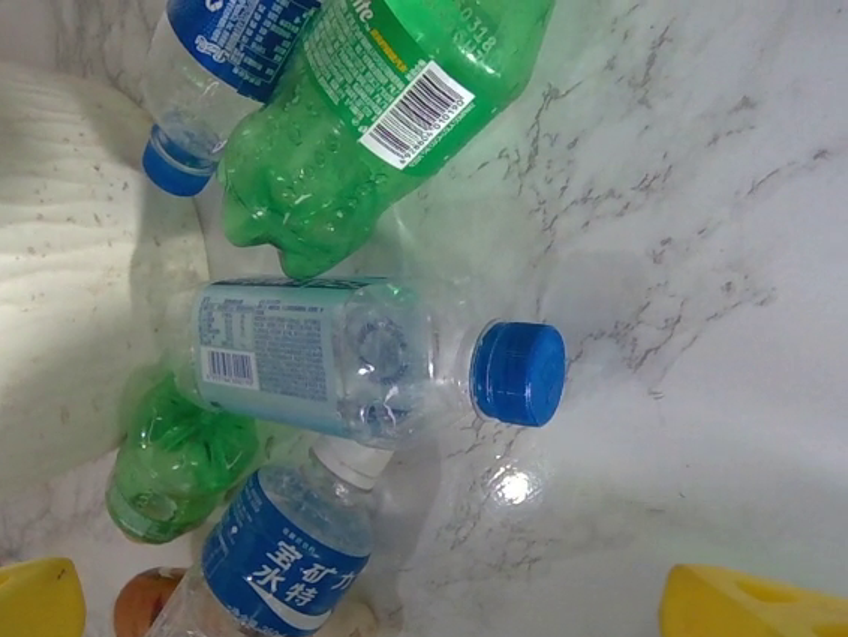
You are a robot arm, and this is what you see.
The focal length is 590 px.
If you slide a sheet of paper up over the printed photo from its bottom edge, which of the green bottle located at (x=384, y=104) or the blue-labelled bottle located at (x=288, y=562) gets hidden first?
The blue-labelled bottle.
Would turning the camera right reduce the error in centring the blue-labelled bottle located at (x=288, y=562)?
No.
